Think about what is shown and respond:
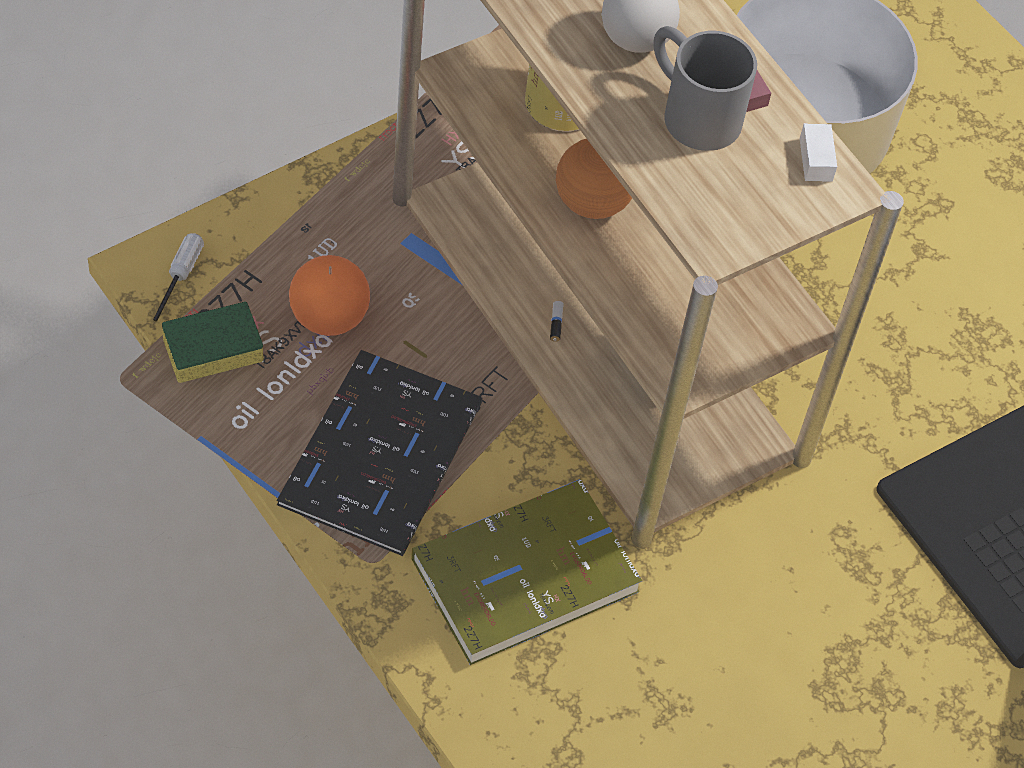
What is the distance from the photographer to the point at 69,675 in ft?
8.945

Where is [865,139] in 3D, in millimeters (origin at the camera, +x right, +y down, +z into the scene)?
(369, -255, 2374)

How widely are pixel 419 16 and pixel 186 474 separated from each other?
942 mm

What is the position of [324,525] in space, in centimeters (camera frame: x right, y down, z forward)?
(-17.8, 13.4, 215.8)

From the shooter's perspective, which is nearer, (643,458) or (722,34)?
(722,34)

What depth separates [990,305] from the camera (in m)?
2.366

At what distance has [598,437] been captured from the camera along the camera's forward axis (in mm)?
2227

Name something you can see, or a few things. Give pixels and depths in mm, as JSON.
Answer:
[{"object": "mug", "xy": [706, 86], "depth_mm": 1942}, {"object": "block", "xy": [818, 152], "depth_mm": 1896}]

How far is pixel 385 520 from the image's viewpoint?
215.5cm

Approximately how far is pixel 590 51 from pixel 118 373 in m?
1.193

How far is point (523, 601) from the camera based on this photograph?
2.105m

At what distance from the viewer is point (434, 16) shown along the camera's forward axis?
3360 millimetres

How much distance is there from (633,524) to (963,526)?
0.321m

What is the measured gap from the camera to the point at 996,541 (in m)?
2.193

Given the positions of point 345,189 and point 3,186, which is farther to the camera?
point 3,186

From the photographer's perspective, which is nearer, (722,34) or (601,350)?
(722,34)

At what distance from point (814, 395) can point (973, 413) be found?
0.234m

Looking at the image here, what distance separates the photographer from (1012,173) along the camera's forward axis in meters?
2.468
